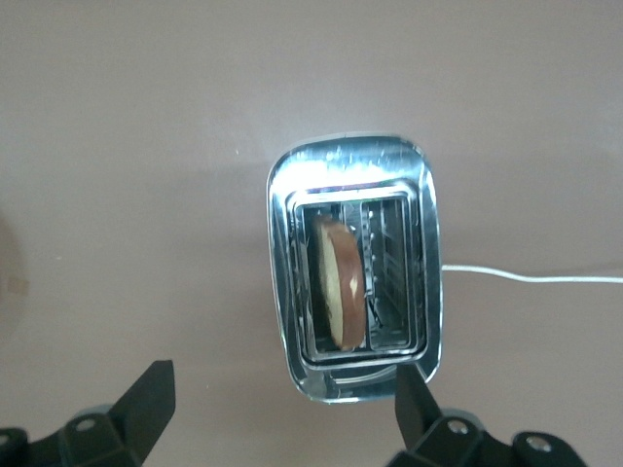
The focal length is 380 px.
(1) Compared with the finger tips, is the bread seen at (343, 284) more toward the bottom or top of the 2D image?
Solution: Top
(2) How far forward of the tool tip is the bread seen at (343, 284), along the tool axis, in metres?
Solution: Approximately 0.129 m
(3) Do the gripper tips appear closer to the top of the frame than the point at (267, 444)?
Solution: Yes
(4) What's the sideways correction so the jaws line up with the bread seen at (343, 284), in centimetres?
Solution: Right: 3.4 cm
